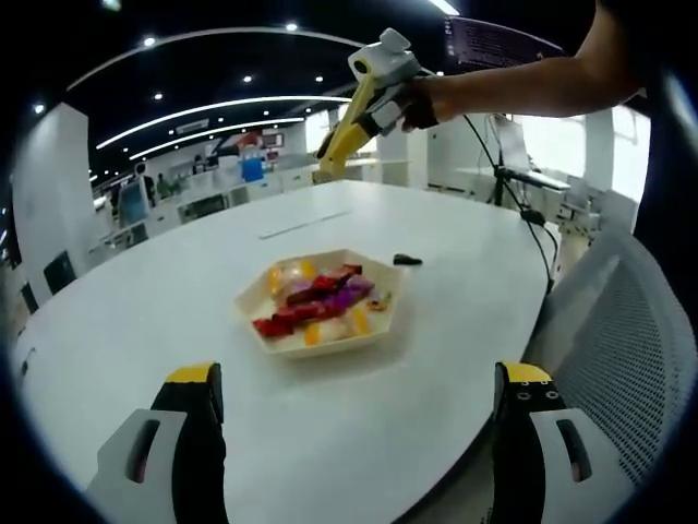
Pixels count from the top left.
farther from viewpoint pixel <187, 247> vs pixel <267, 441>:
pixel <187, 247>
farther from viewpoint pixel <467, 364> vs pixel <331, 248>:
pixel <331, 248>
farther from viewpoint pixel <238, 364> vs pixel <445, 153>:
pixel <445, 153>
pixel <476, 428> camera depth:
5.4 inches
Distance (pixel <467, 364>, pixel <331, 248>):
13.6 inches
